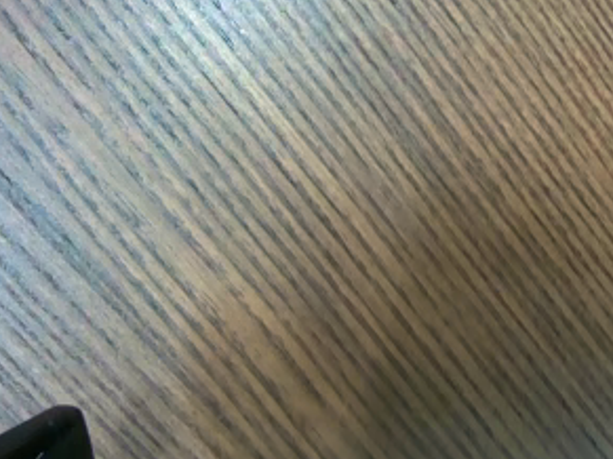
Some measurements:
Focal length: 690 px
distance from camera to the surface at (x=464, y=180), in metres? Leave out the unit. 0.118
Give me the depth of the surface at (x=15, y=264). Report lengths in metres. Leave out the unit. 0.126
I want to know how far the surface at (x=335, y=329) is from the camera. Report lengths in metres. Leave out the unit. 0.123
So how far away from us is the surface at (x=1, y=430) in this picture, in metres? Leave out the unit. 0.128
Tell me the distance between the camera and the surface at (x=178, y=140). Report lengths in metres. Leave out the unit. 0.121
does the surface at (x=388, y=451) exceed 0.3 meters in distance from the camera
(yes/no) no
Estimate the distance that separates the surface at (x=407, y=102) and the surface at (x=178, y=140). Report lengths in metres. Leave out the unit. 0.040
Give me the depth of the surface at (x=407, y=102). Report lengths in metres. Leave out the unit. 0.118
